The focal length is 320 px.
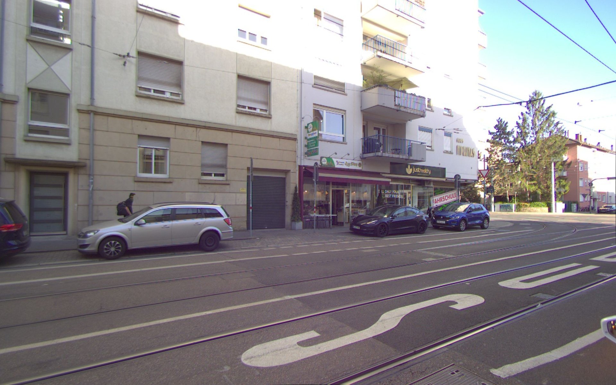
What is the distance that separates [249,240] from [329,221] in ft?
23.3

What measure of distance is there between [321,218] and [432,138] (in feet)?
36.4

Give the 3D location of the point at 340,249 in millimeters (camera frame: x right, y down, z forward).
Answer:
(901, 1564, 9452)

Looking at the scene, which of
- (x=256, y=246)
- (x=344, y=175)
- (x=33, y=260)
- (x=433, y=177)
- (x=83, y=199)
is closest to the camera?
(x=33, y=260)

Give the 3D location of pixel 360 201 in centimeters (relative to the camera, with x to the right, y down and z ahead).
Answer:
(334, 40, 2118)

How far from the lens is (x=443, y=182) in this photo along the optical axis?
26502 mm

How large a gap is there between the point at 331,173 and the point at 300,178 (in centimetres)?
169

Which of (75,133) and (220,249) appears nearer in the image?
(220,249)

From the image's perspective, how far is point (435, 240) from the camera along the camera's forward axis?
468 inches

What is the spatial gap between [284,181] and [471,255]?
402 inches

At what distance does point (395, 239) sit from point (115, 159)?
1120 cm

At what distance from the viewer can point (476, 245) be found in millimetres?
10293

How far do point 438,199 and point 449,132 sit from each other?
5257 millimetres

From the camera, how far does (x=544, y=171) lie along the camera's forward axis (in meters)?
54.6

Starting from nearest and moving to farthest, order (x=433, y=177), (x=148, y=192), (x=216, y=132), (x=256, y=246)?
1. (x=256, y=246)
2. (x=148, y=192)
3. (x=216, y=132)
4. (x=433, y=177)

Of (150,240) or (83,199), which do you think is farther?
(83,199)

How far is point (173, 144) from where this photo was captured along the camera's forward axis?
43.6ft

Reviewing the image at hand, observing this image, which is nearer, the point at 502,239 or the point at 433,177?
the point at 502,239

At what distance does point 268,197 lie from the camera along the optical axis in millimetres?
16173

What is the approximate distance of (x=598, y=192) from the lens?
6591cm

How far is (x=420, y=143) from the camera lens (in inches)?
789

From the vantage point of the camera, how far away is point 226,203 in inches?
574

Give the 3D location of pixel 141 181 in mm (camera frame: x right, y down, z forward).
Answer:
(-6765, -511, 12639)
